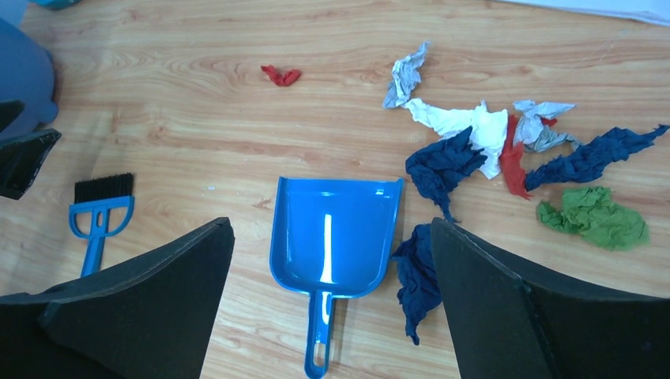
Tell me the sideways distance I'd have to cover to line up with the blue brush @ x=103, y=193. Give it in centimeters. Leave out the unit. Use signs: + is right. -30.2
Tell me the sideways distance I'd have to cover to line up with the dark blue scrap @ x=577, y=167. Give it in centimeters. Leave out the unit. Positive means right. +20.2
Tell me the sideways distance I'd have to cover to line up with the blue dustpan. Give it in centimeters. Leave out the unit. Positive means right. +1.0
Tell me the sideways distance I'd have to cover to line up with the small red paper scrap @ x=284, y=79. Give it in centimeters. Leave out the unit. Positive means right. -5.0
